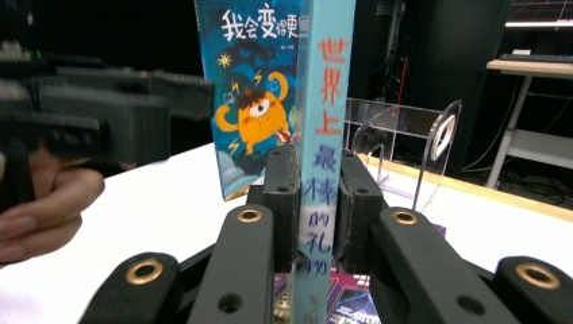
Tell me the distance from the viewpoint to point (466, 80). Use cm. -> 148.2 cm
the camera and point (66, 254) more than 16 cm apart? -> yes
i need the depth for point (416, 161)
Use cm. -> 208.9 cm
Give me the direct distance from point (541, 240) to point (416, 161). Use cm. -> 186.4 cm
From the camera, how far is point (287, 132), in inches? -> 18.0 in
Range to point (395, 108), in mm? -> 432 mm
